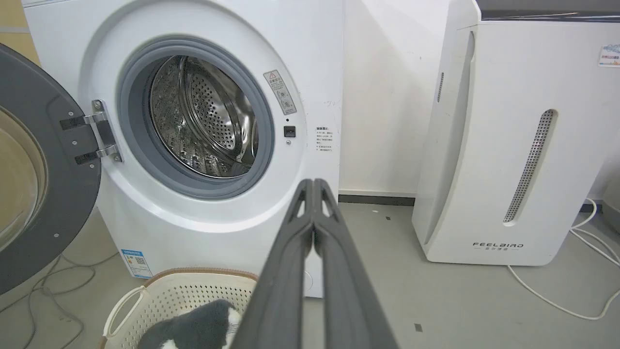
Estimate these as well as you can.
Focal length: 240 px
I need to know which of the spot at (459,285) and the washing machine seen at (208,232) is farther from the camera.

spot at (459,285)

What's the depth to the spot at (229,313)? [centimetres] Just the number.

49.4

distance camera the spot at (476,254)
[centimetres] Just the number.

71.5

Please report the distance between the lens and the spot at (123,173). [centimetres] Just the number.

55.4

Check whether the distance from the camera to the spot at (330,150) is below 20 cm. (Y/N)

N.

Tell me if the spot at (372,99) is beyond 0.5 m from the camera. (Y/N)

Y.

